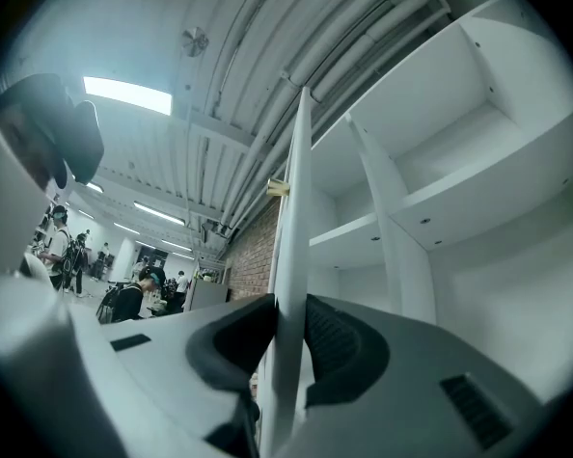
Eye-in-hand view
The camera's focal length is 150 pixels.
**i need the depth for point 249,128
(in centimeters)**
125.4 centimeters.

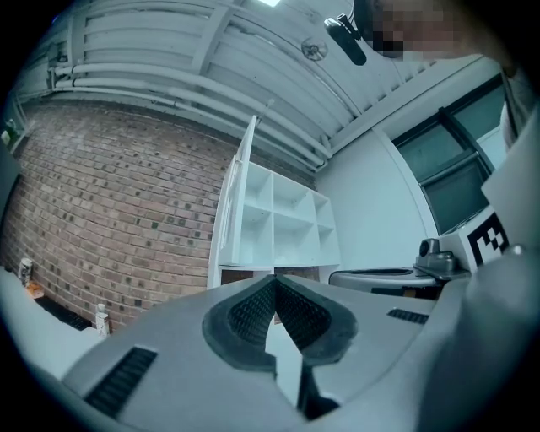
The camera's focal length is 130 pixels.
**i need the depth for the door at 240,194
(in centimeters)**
33.5 centimeters.

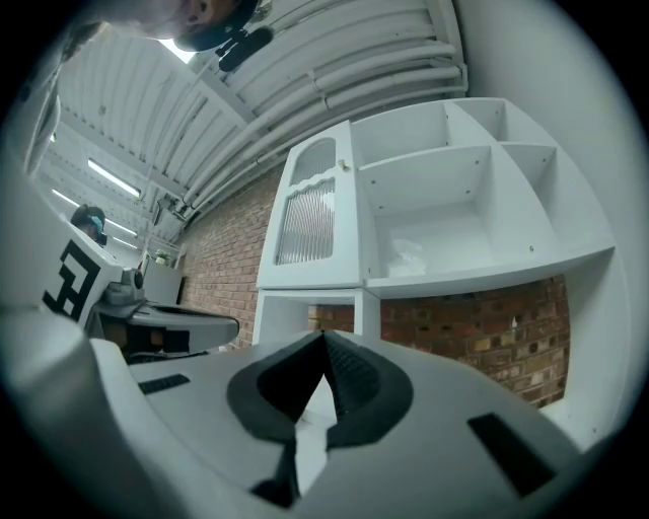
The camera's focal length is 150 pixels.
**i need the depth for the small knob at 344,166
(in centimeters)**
38.1 centimeters.

